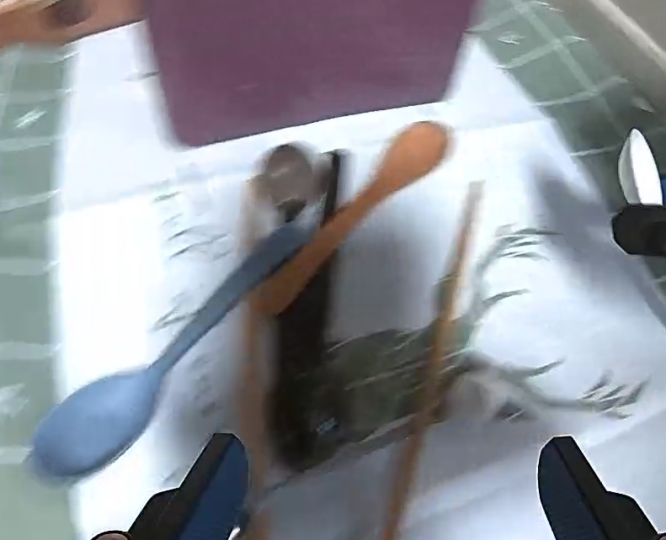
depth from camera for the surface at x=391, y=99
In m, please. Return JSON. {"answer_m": 0.296}
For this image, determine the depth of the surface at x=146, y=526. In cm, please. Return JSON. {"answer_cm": 7.7}
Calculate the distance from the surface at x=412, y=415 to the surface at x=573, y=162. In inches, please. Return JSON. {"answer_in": 7.4}
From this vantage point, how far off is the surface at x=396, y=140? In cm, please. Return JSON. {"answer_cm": 27.6}
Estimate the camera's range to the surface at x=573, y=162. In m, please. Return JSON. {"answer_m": 0.285}
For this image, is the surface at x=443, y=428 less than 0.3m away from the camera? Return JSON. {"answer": true}
